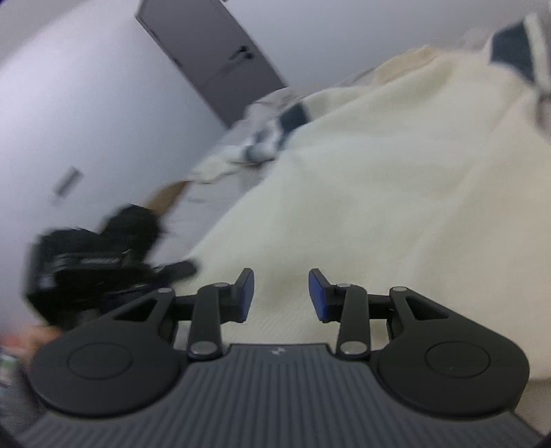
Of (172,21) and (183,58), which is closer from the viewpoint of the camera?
(172,21)

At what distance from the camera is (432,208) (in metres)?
0.195

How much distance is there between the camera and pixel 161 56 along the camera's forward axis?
72.28 inches

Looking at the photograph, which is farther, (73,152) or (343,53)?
(73,152)

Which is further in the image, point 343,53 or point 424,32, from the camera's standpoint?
point 343,53

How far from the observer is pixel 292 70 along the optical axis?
1.404 meters

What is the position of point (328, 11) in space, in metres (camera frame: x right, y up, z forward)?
(0.221, 1.013, 0.930)

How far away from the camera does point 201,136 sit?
2.236 meters

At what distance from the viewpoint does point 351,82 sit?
658 millimetres

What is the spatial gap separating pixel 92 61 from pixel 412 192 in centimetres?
245.3

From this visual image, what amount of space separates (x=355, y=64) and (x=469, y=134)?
1.155m

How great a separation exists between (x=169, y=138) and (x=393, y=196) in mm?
2197

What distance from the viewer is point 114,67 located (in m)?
1.543

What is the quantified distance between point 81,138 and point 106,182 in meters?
0.429

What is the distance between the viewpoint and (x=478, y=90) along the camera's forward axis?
242mm

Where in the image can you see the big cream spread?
(378, 179)

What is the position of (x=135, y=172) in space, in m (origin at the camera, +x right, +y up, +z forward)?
(-1.202, 0.378, 1.809)

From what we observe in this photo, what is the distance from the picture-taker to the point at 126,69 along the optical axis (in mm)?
1629
